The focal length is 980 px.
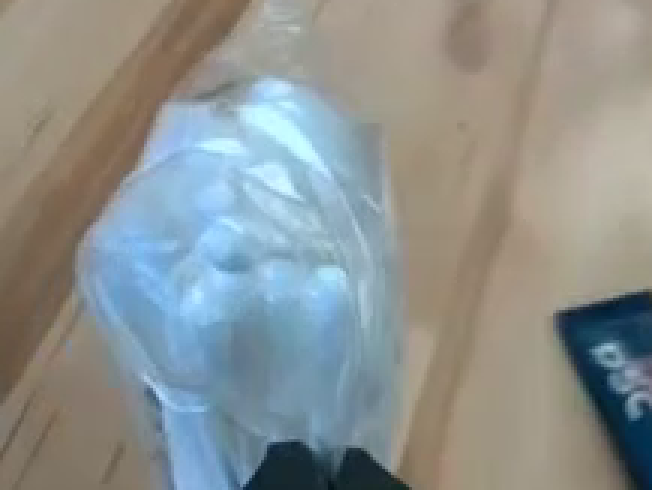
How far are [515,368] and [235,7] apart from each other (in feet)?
0.399

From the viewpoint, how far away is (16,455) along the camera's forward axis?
0.167 meters

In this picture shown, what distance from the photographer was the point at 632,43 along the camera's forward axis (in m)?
0.394

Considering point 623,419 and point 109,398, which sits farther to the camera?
point 623,419

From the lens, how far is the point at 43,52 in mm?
205

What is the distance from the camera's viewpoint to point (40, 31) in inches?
8.14

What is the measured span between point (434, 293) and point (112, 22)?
0.350 feet

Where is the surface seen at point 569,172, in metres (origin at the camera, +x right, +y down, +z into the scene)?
(0.078, -0.023, 0.329)

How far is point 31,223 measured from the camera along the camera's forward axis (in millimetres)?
187

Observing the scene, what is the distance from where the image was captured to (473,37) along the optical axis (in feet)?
1.053

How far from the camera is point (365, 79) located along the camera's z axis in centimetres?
27.6

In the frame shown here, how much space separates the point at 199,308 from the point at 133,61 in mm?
130

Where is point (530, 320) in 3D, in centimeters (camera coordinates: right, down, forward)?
(5.7, 2.2, 28.5)

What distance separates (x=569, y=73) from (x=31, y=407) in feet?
0.800

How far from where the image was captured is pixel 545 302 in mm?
293

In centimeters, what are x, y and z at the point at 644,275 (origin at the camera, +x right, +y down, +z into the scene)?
(10.5, 1.1, 33.8)

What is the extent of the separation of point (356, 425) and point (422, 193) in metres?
0.169

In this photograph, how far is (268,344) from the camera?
0.345 feet

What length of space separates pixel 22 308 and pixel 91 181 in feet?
0.113
